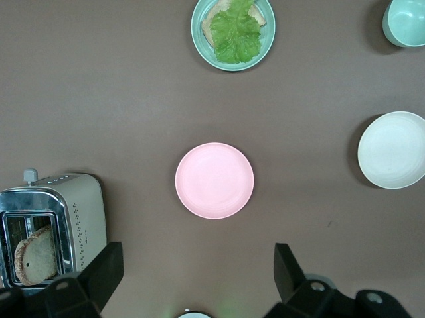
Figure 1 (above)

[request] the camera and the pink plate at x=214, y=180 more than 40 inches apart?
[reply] no
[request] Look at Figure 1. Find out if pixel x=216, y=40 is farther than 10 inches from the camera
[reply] yes
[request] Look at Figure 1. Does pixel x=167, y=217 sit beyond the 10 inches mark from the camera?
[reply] yes
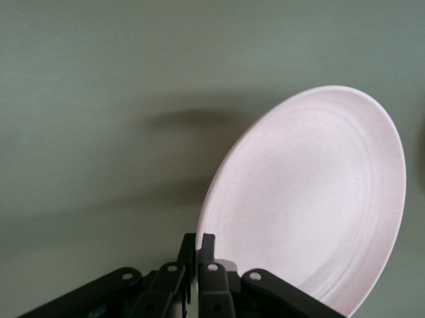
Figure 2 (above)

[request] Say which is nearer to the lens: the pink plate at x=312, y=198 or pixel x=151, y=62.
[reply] the pink plate at x=312, y=198
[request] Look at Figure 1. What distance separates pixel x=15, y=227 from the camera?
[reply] 20.3 inches
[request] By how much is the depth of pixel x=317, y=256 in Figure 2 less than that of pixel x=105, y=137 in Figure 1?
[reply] 17.7 inches
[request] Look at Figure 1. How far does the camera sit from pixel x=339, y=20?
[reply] 24.3 inches
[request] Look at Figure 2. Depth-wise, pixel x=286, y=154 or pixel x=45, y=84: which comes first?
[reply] pixel x=286, y=154
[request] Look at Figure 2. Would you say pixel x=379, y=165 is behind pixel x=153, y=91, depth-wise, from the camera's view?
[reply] no
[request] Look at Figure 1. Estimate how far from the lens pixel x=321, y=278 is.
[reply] 27.9 inches
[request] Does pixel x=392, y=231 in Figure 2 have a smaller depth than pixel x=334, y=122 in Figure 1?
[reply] yes
